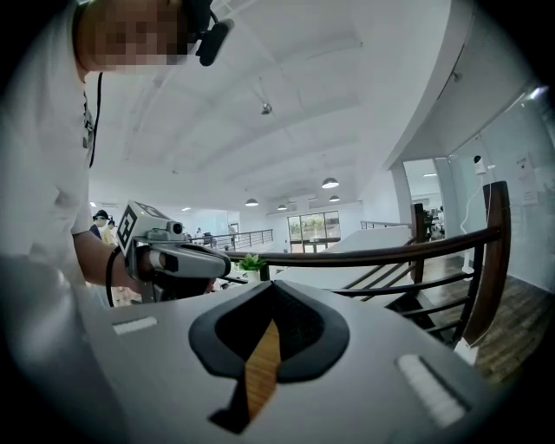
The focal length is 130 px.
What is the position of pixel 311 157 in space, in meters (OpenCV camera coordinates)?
(1.353, -2.211, 4.442)

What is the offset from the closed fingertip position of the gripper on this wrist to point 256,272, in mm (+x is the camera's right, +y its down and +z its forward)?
(-116, 312, 713)

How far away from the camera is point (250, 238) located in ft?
22.366

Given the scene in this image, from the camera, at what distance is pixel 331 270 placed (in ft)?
6.882

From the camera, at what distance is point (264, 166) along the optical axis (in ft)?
16.199

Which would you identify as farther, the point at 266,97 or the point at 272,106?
the point at 272,106

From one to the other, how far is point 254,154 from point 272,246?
5105mm

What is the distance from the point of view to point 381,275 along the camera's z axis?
5.290ft

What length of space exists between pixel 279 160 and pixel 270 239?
14.583ft

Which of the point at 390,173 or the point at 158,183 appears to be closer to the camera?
the point at 390,173

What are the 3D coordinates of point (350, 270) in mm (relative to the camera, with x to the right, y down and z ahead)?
(1284, 905, 1935)

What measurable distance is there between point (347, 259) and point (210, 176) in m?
5.925

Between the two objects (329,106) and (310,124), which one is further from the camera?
(310,124)

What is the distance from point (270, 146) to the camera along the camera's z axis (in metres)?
3.805

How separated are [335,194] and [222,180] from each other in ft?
18.570

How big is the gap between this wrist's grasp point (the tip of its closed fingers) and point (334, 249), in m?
2.269

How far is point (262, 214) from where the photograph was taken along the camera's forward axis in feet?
23.742

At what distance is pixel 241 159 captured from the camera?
4336 millimetres

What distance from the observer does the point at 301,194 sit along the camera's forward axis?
6771 millimetres

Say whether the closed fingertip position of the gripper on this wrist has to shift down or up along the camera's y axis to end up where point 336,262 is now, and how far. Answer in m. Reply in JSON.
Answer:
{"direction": "down", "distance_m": 0.201}

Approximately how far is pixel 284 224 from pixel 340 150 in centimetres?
489.0

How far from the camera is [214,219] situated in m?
6.566

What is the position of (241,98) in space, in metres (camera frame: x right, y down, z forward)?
(-0.660, -2.364, 2.008)

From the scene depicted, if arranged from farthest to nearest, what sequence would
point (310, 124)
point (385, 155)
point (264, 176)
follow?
point (264, 176) > point (310, 124) > point (385, 155)

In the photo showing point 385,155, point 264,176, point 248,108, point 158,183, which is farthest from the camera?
point 264,176

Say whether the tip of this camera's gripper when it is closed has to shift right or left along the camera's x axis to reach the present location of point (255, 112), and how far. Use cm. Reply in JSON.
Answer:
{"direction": "left", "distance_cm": 42.8}

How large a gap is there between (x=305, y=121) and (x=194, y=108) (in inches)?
102.03
